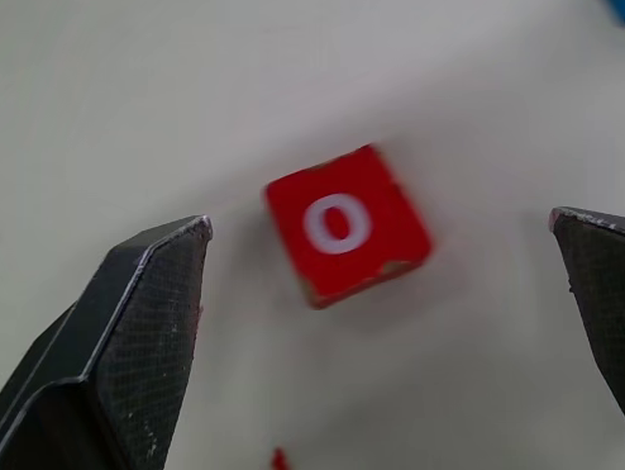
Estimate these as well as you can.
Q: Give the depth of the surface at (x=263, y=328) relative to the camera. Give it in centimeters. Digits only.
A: 11.3
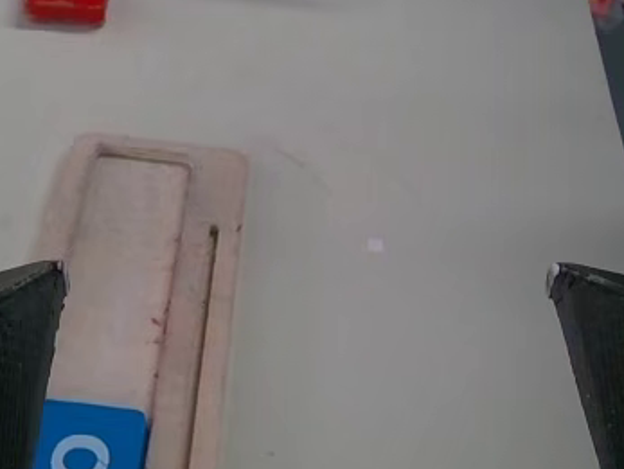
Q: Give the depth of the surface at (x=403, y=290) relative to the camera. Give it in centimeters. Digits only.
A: 22.8
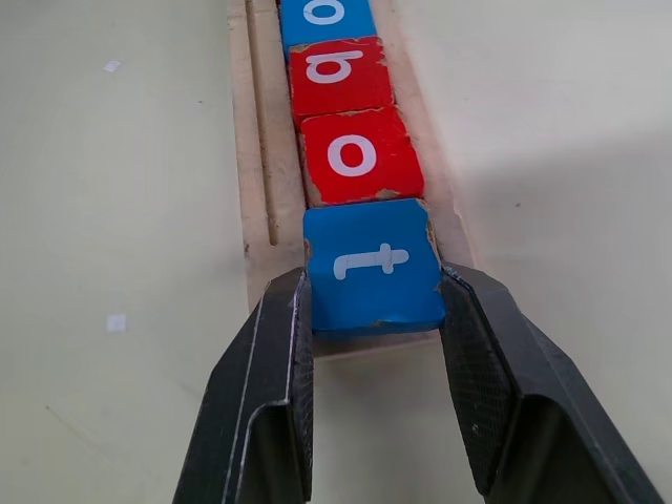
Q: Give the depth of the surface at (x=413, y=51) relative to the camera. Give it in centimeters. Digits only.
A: 14.9
